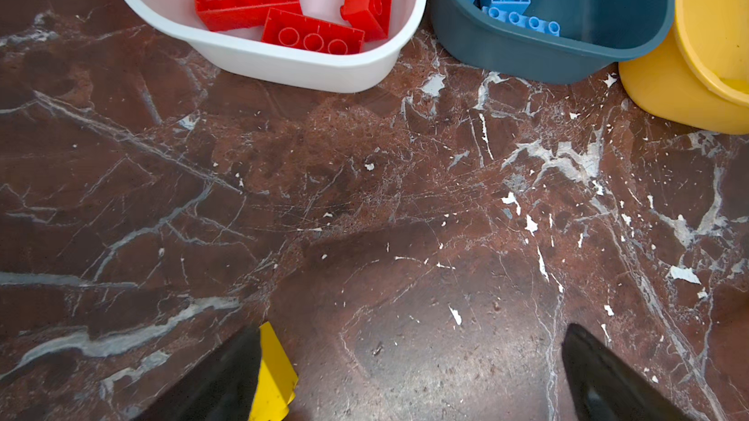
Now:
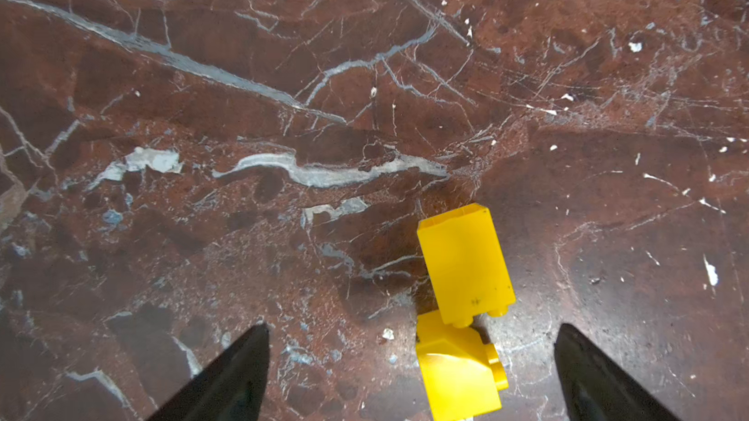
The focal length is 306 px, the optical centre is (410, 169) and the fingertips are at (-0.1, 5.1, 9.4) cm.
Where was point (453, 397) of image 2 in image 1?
out of view
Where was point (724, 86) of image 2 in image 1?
[434, 179]
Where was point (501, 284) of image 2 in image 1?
[271, 396]
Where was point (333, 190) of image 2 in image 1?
[132, 352]
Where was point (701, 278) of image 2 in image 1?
[450, 322]
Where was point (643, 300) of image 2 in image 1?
[414, 354]
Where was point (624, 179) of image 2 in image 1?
[381, 265]
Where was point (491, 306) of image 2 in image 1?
[266, 418]
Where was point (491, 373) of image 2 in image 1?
out of view
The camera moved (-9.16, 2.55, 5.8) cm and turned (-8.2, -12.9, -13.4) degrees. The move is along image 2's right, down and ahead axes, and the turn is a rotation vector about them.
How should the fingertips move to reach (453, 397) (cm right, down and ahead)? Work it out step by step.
Match in image 1: out of view, so can't triangulate
Depth ≈ 12.7 cm
Right of the camera ≈ 1.8 cm
Down from the camera ≈ 8.8 cm
From the fingertips = (right, down, depth) - fingertips = (1.8, 8.8, 12.7) - (-0.1, 5.1, 9.4) = (1.9, 3.7, 3.3) cm
Between the fingers? no
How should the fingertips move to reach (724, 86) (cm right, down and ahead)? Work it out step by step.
Match in image 1: (434, 179)
Lens distortion: small
Without the rotation = (434, 179) rotated by (8.2, 12.9, 13.4) degrees = (508, 149)
Parallax in x = 508 - 724 = -216 px
Pixels from centre = 508 - 410 = 98 px
Depth = (focal length · move right - pixels from centre · move ahead) / parallax = (306 · (-9.16) - 98 · 5.8) / (-216) = (-2802.96 - 568.4) / (-216) = -3371.36 / (-216) = 15.6 cm
Right of the camera ≈ 16.1 cm
Down from the camera ≈ -4.0 cm
From the fingertips = (right, down, depth) - fingertips = (16.1, -4.0, 15.6) - (-0.1, 5.1, 9.4) = (16.2, -9.1, 6.2) cm
Between the fingers? no
